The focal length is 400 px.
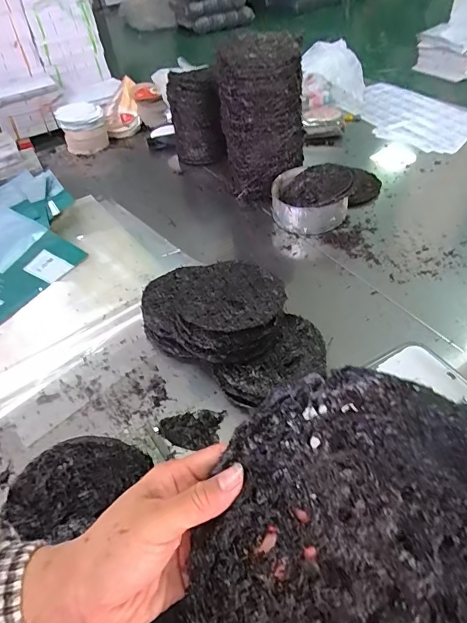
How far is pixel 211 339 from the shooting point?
71.9 cm

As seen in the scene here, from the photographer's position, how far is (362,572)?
0.739 feet

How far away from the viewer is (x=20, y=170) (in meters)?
1.37

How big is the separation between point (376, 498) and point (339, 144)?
1.38 meters

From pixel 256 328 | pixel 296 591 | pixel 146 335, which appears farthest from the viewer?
pixel 146 335

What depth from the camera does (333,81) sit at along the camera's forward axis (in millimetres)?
1548

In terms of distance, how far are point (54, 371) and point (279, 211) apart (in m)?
0.67

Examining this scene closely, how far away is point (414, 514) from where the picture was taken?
0.753 ft

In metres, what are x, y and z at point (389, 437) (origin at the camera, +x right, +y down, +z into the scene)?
(0.092, 0.074, 0.238)

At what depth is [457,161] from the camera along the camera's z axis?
48.87 inches

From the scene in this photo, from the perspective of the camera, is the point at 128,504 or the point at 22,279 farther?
the point at 22,279

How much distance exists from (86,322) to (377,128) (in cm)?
118.7

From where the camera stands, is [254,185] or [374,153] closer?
[254,185]

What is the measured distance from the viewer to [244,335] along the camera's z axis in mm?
714

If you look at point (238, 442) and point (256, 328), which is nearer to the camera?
point (238, 442)

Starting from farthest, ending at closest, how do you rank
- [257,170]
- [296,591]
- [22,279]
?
[257,170] → [22,279] → [296,591]

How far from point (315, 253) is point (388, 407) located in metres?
0.82

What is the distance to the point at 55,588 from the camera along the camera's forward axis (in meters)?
0.22

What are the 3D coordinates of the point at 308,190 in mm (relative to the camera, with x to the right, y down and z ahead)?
(203, -328, 1100)

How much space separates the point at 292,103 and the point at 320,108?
58.0cm

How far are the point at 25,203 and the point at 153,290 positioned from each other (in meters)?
0.58

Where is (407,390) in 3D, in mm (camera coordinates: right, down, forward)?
(101, 46, 236)

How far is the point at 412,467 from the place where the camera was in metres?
0.23
